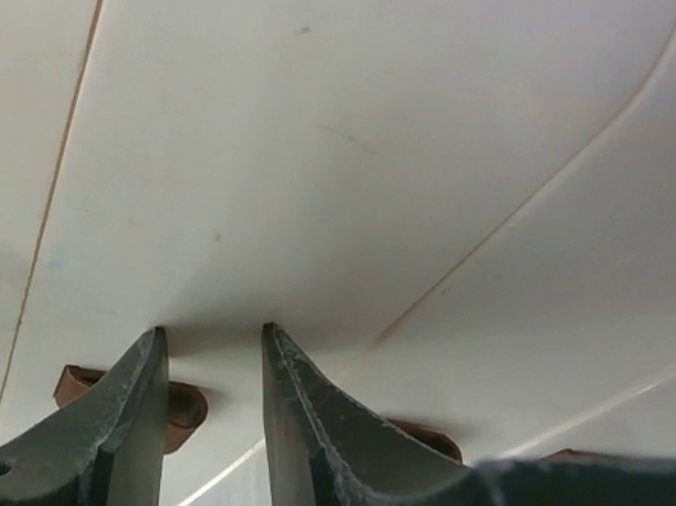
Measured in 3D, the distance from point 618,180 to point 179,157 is 7.6 centimetres.
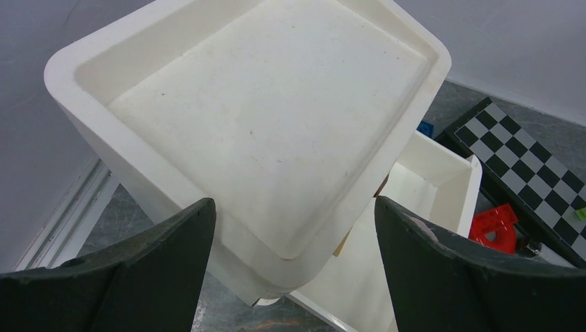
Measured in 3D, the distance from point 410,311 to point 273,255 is 8.2 centimetres.
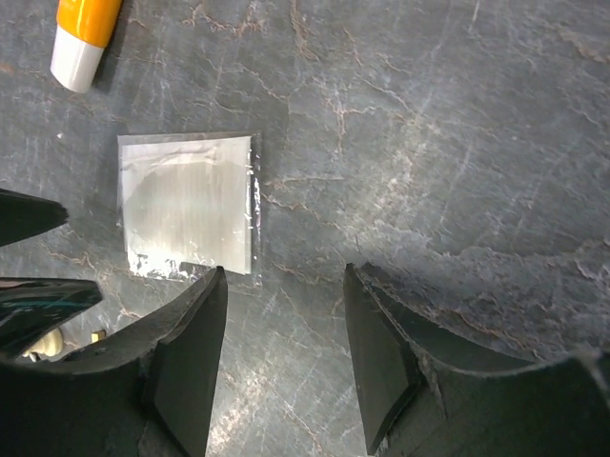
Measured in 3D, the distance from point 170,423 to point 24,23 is 31.2 centimetres.
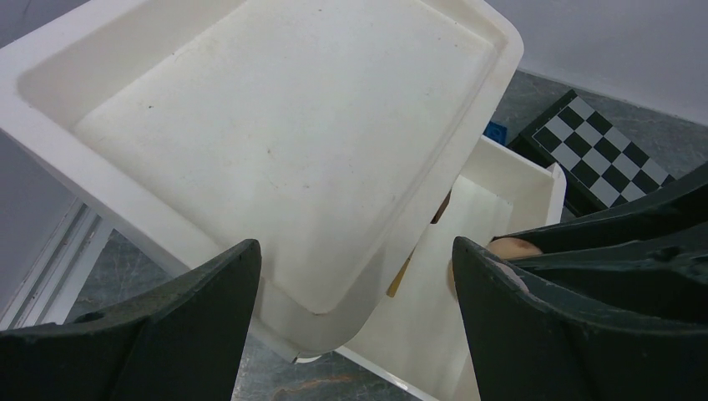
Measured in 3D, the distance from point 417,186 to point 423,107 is 6.3 centimetres.
